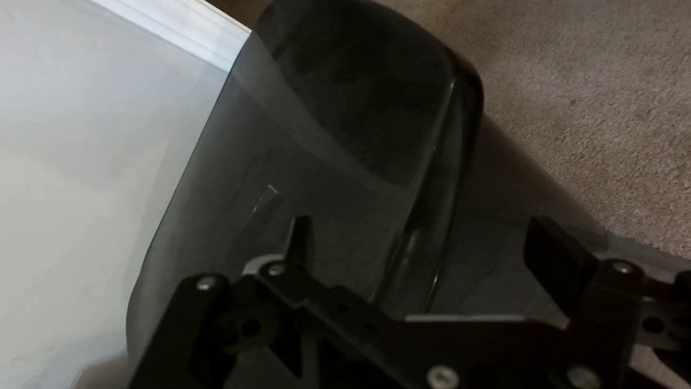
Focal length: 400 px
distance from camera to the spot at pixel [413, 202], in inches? 7.5 in from the camera.
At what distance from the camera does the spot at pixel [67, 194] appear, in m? Maybe 0.433 m.
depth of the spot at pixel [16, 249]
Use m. Looks like 0.423 m.
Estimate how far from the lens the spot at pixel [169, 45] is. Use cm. Roughly 43.6 cm from the viewpoint.
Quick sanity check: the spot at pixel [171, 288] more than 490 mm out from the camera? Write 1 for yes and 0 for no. 0
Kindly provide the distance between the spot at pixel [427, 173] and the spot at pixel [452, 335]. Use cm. 10.8 cm
